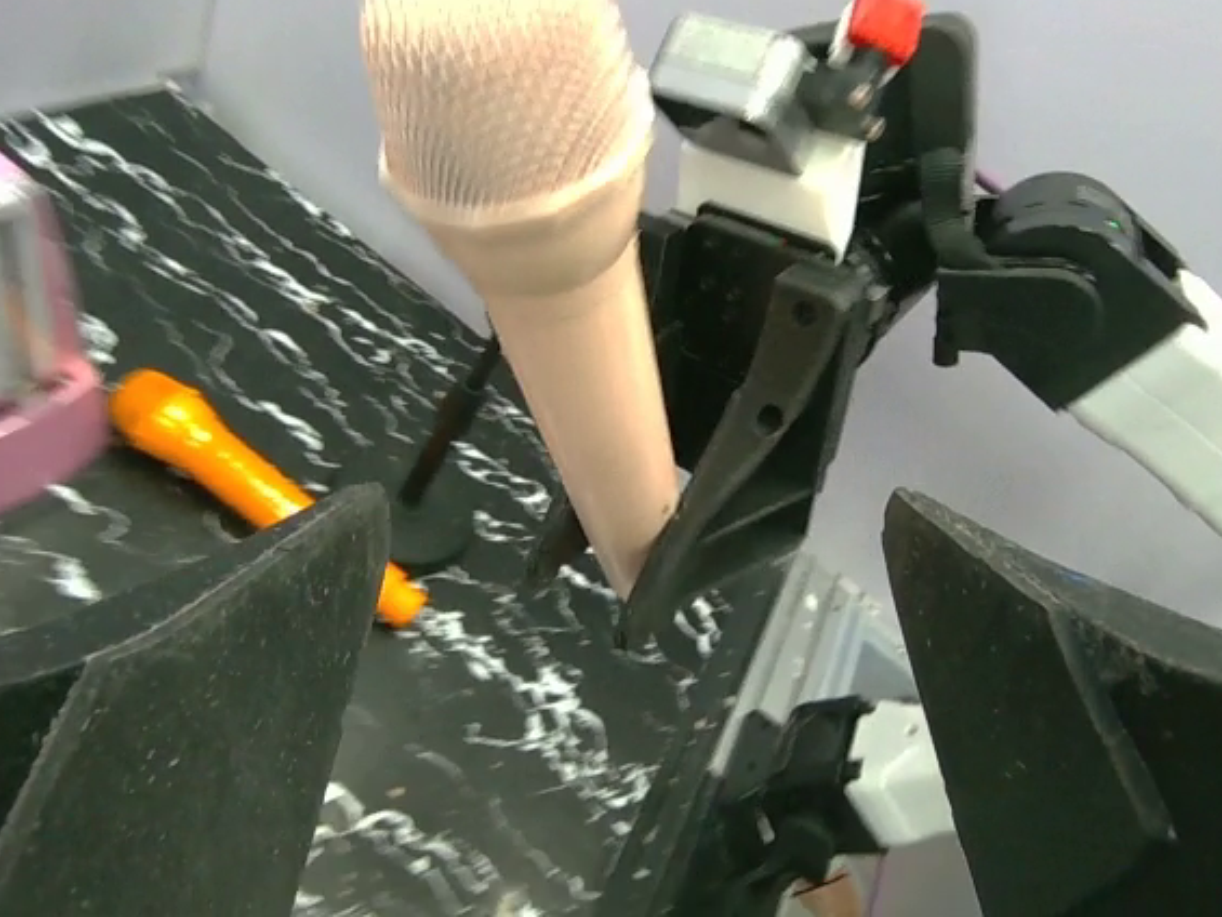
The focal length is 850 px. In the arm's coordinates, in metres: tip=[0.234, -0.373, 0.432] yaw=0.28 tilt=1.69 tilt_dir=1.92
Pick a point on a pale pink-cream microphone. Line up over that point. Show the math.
Pale pink-cream microphone: pixel (511, 83)
Going straight down, the gripper lands: below the picture
Offset right in the picture ≈ -0.048 m
Offset up in the picture ≈ 0.029 m
Picture right, in the arm's axes = (cos(yaw), sin(yaw)) = (cos(0.28), sin(0.28)) = (0.961, 0.276)
Picture up, in the arm's axes = (-sin(yaw), cos(yaw)) = (-0.276, 0.961)
Move = offset right × picture right + offset up × picture up = -0.048 × (0.961, 0.276) + 0.029 × (-0.276, 0.961) = (-0.054, 0.015) m
Goal = tip + move = (0.234, -0.373) + (-0.054, 0.015) = (0.180, -0.358) m
Distance to move = √((-0.054)² + 0.015²) = 0.056 m
Lined up already (within 0.02 m)? 0.056 ≥ 0.02, so no
